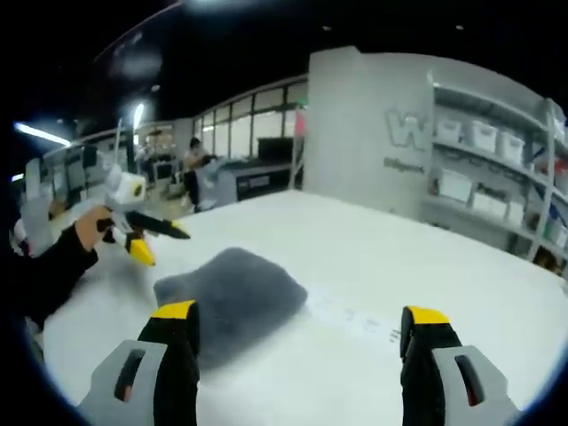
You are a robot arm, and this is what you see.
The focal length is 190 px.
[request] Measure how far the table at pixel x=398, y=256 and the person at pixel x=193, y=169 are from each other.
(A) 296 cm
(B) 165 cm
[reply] A
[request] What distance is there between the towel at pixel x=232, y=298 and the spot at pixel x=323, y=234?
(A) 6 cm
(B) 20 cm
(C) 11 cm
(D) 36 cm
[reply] D
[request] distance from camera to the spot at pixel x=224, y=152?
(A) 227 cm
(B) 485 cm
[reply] B
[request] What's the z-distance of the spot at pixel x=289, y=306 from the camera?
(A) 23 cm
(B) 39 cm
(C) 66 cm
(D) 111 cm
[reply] A
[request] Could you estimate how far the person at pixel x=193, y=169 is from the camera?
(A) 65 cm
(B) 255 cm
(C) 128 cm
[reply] B
